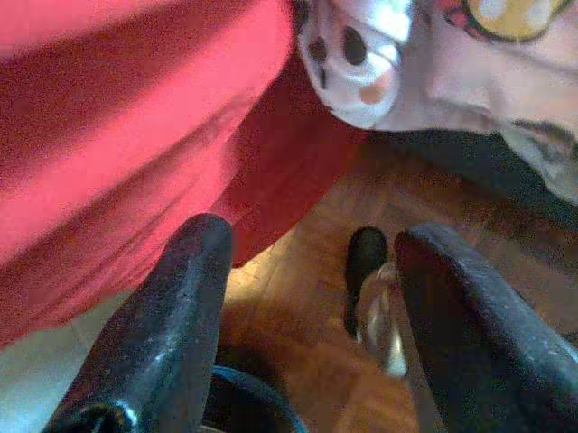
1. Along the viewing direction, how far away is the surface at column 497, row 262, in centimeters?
61.8 cm
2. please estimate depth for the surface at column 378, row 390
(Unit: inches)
25.3 in
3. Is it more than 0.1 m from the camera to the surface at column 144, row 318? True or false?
False
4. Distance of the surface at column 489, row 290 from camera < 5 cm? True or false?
False
